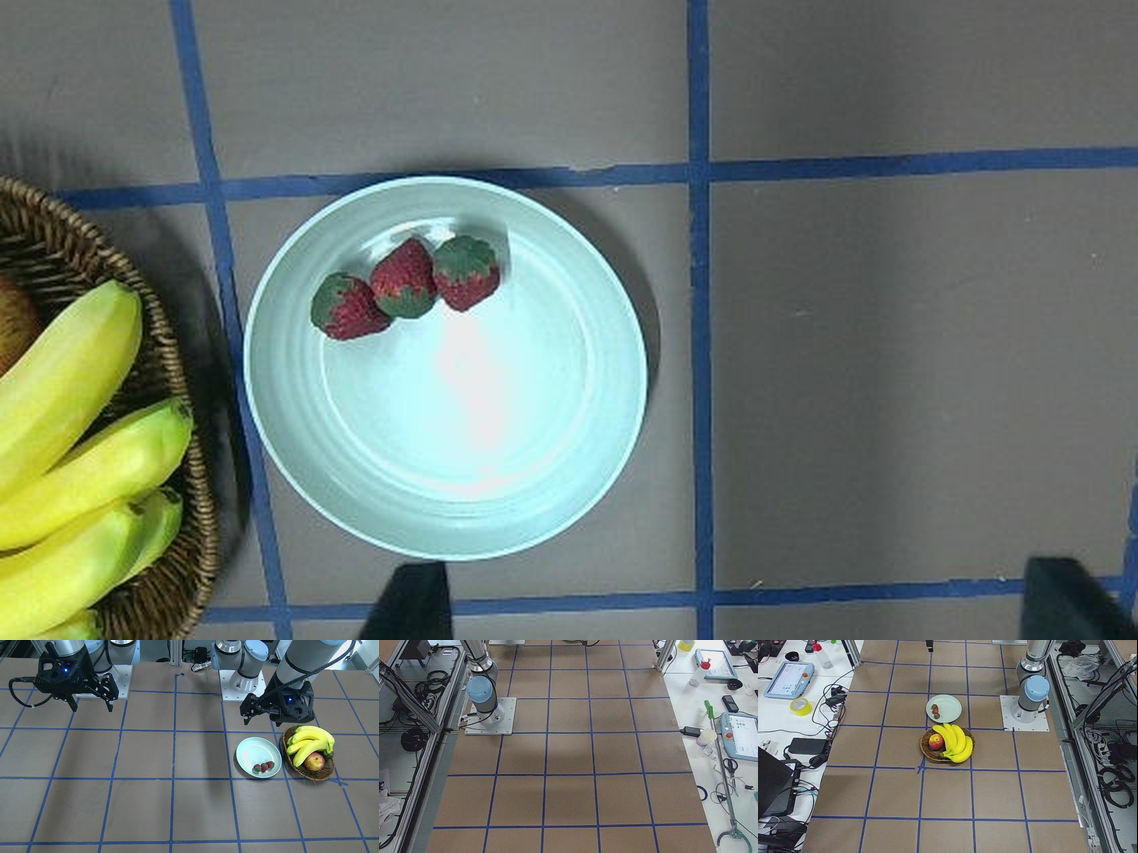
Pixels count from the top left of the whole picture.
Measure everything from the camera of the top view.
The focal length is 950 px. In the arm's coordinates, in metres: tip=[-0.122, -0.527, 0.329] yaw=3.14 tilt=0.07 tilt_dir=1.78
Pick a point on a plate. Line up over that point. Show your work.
Plate: pixel (470, 453)
Where the gripper would land: (694, 248)
Offset right in the picture ≈ -0.118 m
Offset up in the picture ≈ -0.106 m
Picture right, in the arm's axes = (cos(yaw), sin(yaw)) = (cos(3.14), sin(3.14)) = (-1.000, 0.002)
Picture up, in the arm's axes = (-sin(yaw), cos(yaw)) = (-0.002, -1.000)
Move = offset right * picture right + offset up * picture up = -0.118 * (-1.000, 0.002) + (-0.106) * (-0.002, -1.000) = (0.118, 0.106) m
Goal = tip + move = (-0.122, -0.527) + (0.118, 0.106) = (-0.004, -0.421) m
Length of the move = sqrt(0.118^2 + 0.106^2) = 0.159 m
Already lined up (within 0.02 m)? 0.159 >= 0.02, so no
